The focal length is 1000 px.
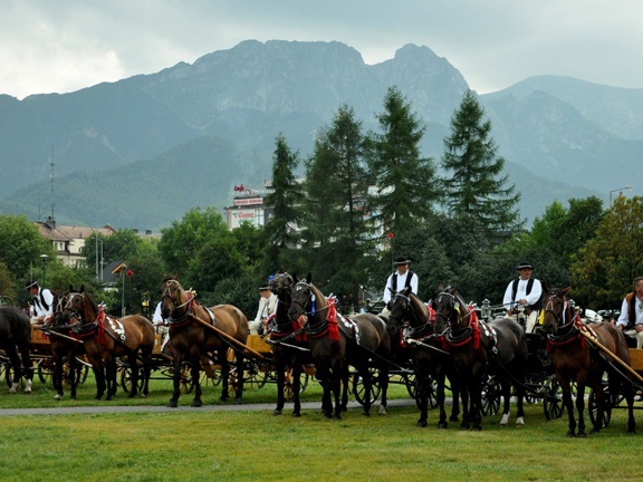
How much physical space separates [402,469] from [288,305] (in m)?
7.36

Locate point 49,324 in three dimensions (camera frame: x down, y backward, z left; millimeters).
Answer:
(2119, -25656, 6926)

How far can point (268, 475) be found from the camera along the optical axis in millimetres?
13874

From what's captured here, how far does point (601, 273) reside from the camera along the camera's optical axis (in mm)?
67273

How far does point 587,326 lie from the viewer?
18441 millimetres

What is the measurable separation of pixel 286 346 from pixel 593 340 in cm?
655

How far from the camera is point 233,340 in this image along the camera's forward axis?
24113 millimetres

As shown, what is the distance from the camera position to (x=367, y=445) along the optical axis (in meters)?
16.7

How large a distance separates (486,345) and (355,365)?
4.05 meters

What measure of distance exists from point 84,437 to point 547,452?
7830 millimetres

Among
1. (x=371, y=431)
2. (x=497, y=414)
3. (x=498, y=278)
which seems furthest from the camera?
(x=498, y=278)

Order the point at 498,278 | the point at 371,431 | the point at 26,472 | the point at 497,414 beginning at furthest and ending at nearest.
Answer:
the point at 498,278 > the point at 497,414 > the point at 371,431 > the point at 26,472

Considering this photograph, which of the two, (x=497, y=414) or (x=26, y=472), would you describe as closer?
(x=26, y=472)

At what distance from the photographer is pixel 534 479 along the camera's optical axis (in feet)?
45.0

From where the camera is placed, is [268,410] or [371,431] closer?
[371,431]

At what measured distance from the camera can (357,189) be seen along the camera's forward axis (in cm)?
7923

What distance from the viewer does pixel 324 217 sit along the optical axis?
262 ft

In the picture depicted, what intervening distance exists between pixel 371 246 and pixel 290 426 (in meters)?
58.9

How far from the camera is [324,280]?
258ft

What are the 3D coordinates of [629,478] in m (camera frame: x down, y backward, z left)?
(3.28, -13.84, -4.25)

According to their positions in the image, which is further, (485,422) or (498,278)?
(498,278)

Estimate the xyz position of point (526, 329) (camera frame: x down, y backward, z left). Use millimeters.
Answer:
(1907, -21540, -4401)

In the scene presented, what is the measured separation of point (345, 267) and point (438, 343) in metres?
57.2
